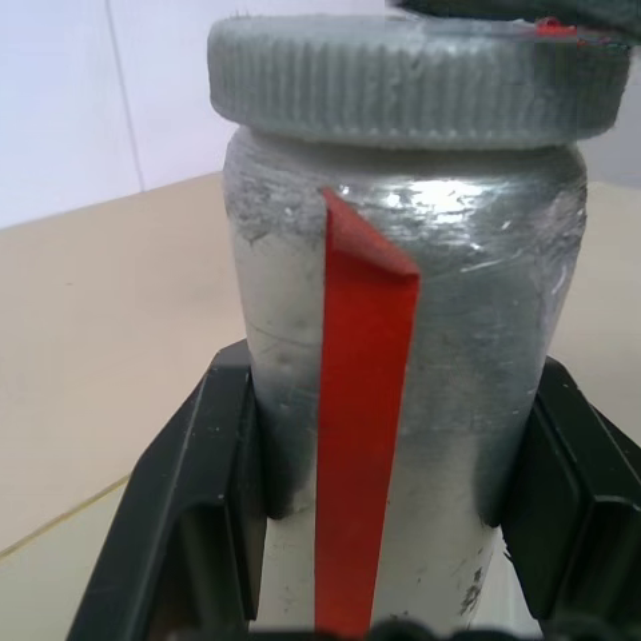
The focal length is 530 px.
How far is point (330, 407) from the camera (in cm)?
6.1
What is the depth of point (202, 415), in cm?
6.9
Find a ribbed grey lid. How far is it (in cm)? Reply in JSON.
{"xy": [286, 80], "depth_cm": 5.4}
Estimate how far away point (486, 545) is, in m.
0.084
